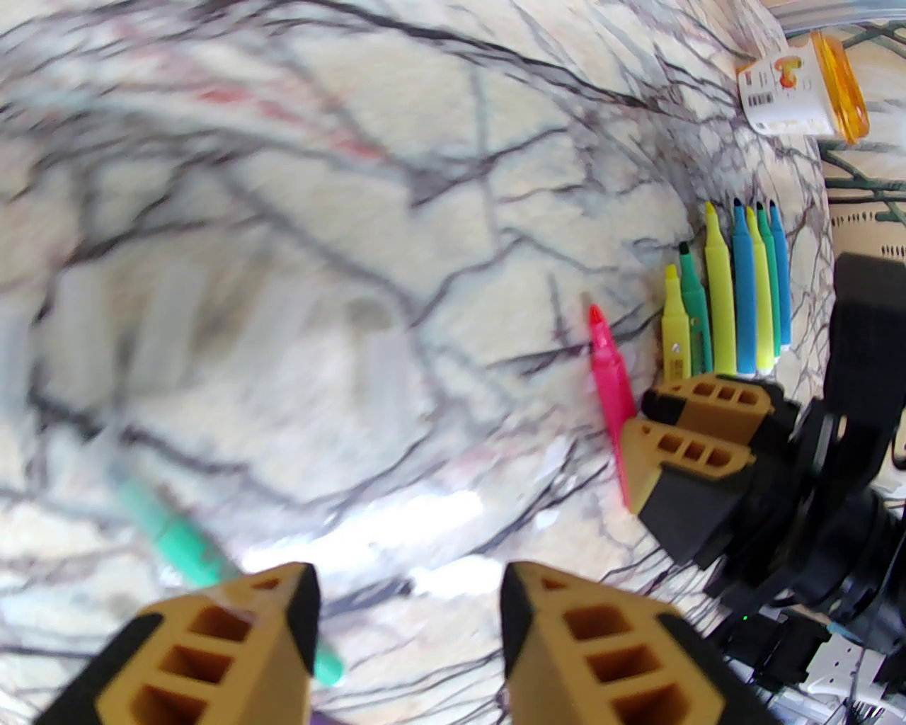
**Question:** Suppose two grippers wait at opposite side edges of the image. Which one, right or left, has the longer reach to the pink pen at (x=609, y=366)?
**Answer:** Left.

**Question:** If a vertical crop line were drawn between the pink pen at (x=609, y=366) and the green pen at (x=762, y=215), which side, right or left, should you keep to retain the green pen at (x=762, y=215)?
**Answer:** Right.

**Question:** If you read the image row by row starting at the bottom edge, which of the pink pen at (x=609, y=366) or the green pen at (x=762, y=215) comes up first?
**Answer:** The pink pen.

**Question:** If rows were numbered upward starting from the bottom edge, which of the pink pen at (x=609, y=366) or the green pen at (x=762, y=215) would be in a lower-numbered row?
**Answer:** The pink pen.

